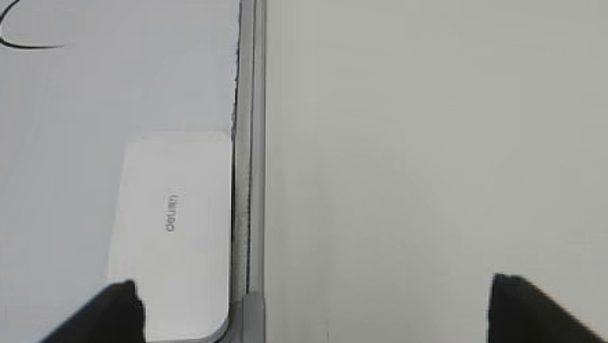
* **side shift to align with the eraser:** 2.8 inches left
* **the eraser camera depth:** 14.1 inches
